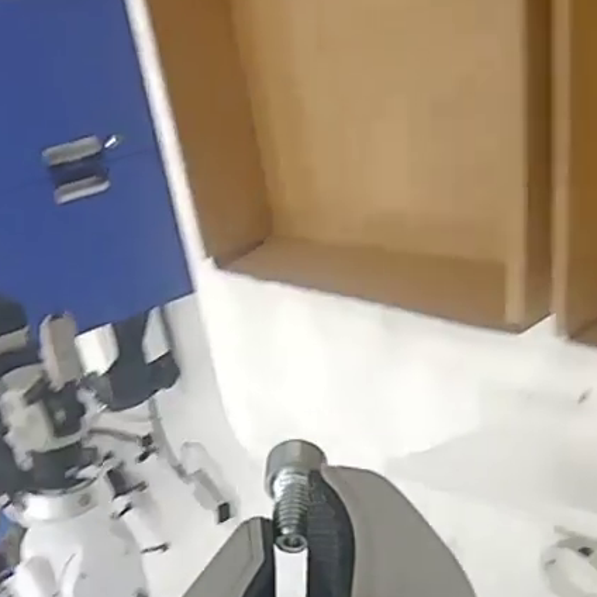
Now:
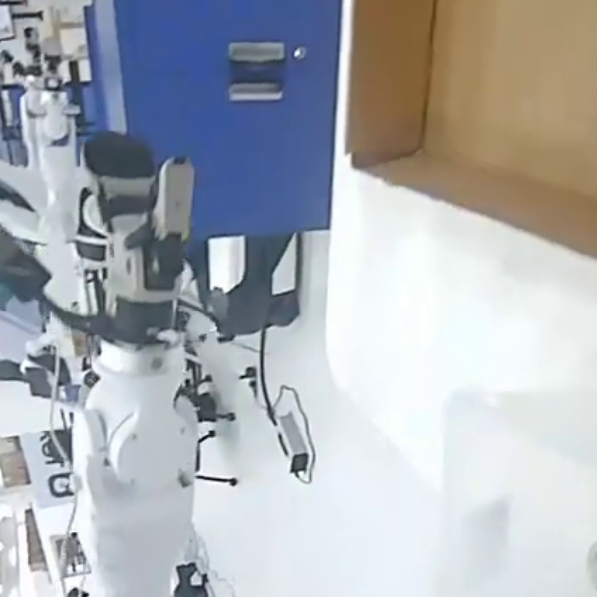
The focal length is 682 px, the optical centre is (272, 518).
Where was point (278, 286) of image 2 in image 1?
[151, 353]
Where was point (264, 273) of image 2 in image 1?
[135, 346]
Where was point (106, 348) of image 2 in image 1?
[31, 500]
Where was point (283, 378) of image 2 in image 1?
[183, 436]
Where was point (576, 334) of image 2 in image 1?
[466, 374]
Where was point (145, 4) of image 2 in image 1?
out of view
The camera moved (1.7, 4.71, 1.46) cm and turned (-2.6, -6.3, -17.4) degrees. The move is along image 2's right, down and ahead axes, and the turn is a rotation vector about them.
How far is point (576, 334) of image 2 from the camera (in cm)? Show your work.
Same point in image 1: (466, 374)
Lens distortion: small
Without the rotation = (466, 374) rotated by (2.6, 6.3, 17.4) degrees = (593, 415)
Parallax in y = 415 - 334 = 81 px
Pixels from centre = 415 - 518 = -103 px
Depth = (focal length * move down - pixels from centre * move ahead) / parallax = (682 * 4.71 - (-103) * 1.46) / 81 = (3212.22 - (-150.38)) / 81 = 3362.6 / 81 = 41.5 cm
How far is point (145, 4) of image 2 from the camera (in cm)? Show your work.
Same point in image 1: out of view, so can't triangulate
Depth by eye: about 112.5 cm
